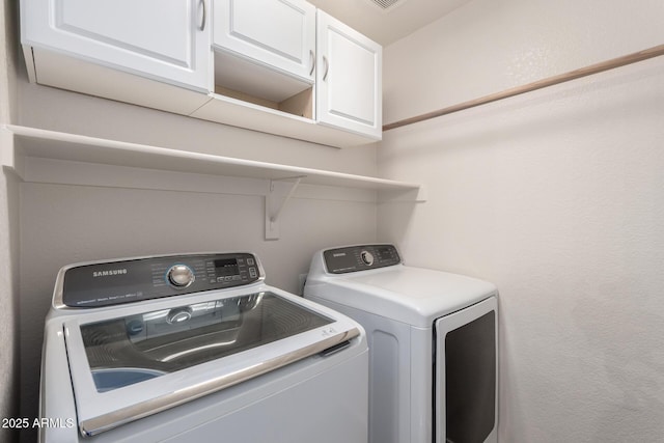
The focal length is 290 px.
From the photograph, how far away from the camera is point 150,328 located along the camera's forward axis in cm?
93

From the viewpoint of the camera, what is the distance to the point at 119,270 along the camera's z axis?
102 centimetres

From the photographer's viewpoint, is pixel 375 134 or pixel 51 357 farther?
pixel 375 134

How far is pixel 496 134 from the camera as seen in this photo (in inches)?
61.4

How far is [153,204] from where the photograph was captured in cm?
130

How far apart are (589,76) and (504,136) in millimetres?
385

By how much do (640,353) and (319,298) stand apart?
1.34 metres

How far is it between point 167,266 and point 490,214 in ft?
5.15

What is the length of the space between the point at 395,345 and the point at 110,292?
102 cm

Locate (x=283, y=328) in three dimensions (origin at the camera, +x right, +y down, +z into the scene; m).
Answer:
(-0.15, 0.34, 0.94)

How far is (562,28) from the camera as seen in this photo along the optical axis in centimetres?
135

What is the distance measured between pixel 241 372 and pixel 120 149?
2.49 ft

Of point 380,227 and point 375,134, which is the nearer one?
point 375,134

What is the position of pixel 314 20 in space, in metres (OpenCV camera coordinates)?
(-0.08, -0.97, 1.42)

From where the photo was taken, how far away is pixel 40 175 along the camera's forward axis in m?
1.04

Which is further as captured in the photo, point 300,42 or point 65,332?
point 300,42

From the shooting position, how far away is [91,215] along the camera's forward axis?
116 centimetres

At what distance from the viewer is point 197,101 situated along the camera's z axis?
120 centimetres

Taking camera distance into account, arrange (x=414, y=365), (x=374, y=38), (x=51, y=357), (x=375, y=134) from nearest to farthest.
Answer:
(x=51, y=357)
(x=414, y=365)
(x=375, y=134)
(x=374, y=38)

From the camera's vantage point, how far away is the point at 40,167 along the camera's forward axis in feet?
3.43

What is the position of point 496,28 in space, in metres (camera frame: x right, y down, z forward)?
(0.88, -1.03, 1.57)

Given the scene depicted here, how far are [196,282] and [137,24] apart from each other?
0.91 m

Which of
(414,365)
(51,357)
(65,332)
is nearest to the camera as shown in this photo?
(51,357)
